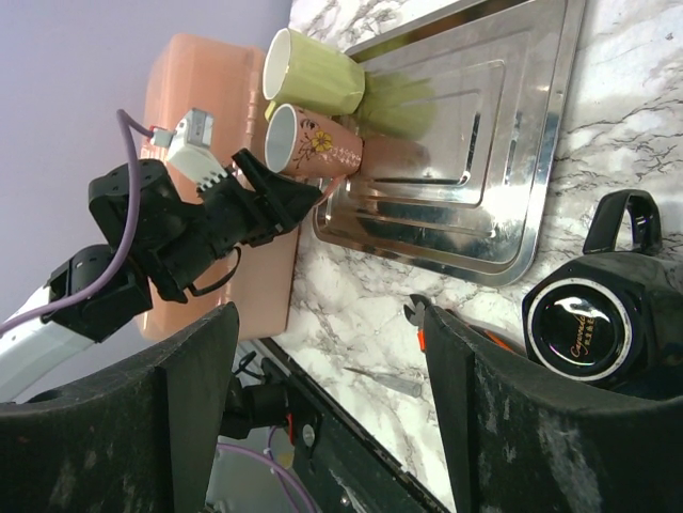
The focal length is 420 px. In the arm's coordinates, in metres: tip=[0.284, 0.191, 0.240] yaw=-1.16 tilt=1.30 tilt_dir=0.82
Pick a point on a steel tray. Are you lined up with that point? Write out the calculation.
Steel tray: pixel (456, 120)
Spot straight below the gripper: (521, 322)
Gap right in the image ≈ -0.115 m
Gap up in the image ≈ 0.204 m
Image right, in the arm's axes = (cos(yaw), sin(yaw)) = (cos(-1.16), sin(-1.16)) = (0.399, -0.917)
Image up, in the arm's axes = (-sin(yaw), cos(yaw)) = (0.917, 0.399)
Move = gap right × image right + gap up × image up = -0.115 × (0.399, -0.917) + 0.204 × (0.917, 0.399) = (0.141, 0.187) m
Target = tip + move = (0.284, 0.191) + (0.141, 0.187) = (0.425, 0.378) m
Distance to move = √(0.141² + 0.187²) = 0.234 m
Lined up (within 0.02 m)? 0.234 ≥ 0.02, so no
